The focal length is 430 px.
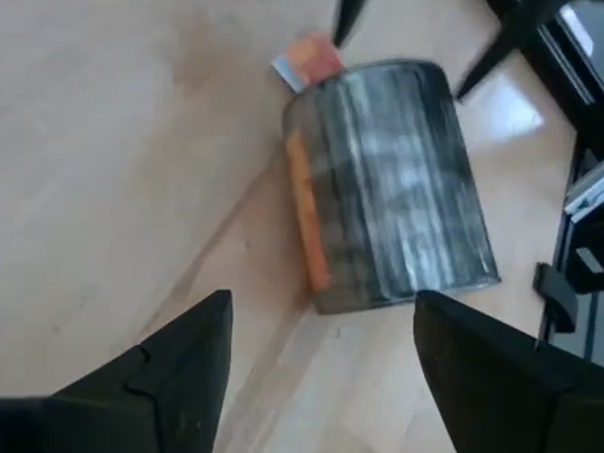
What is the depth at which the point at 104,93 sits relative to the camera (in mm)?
168

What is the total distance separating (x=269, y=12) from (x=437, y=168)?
138 millimetres

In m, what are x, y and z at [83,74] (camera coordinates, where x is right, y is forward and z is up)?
(-0.088, 0.165, 0.061)

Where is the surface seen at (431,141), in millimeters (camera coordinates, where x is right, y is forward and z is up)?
(48, 161, 32)

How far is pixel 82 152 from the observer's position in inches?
6.22

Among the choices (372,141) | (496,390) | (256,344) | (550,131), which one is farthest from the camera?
(550,131)

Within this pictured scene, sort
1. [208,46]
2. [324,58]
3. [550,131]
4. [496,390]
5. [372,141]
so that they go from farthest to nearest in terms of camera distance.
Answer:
[550,131]
[324,58]
[208,46]
[372,141]
[496,390]

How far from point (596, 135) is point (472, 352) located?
1.511 ft

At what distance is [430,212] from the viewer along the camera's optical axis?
6.10 inches

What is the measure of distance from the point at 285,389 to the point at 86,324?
88 millimetres

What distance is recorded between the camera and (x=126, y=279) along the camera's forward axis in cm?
15.7

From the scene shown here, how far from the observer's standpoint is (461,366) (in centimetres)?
8.3

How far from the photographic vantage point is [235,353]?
17.6 cm

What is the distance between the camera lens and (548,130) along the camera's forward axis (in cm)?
40.4

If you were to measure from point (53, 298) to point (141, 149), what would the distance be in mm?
67

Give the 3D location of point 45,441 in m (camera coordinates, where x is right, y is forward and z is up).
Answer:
(-0.023, 0.036, -0.019)

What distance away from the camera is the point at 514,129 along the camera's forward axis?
0.364 metres

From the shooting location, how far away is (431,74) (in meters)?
0.169

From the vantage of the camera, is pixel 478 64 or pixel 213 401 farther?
pixel 478 64

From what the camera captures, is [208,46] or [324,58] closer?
[208,46]

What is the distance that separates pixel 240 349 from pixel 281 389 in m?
0.026

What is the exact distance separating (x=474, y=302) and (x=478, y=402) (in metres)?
0.216

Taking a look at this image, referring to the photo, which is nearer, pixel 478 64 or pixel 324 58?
pixel 478 64
